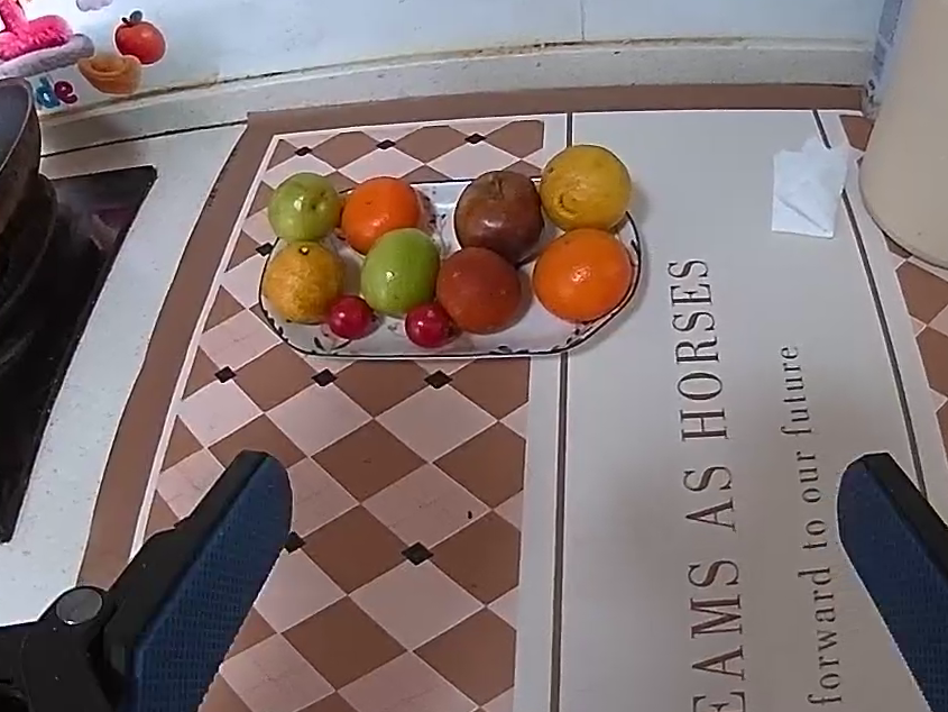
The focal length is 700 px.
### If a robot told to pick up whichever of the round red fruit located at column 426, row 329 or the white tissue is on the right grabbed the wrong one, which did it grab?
the round red fruit

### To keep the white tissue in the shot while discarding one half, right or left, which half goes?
left

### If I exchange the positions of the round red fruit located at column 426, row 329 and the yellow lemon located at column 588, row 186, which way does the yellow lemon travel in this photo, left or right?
left

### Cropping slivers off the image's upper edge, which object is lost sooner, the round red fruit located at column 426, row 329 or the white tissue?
the white tissue

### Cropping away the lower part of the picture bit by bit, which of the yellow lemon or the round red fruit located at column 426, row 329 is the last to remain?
the yellow lemon

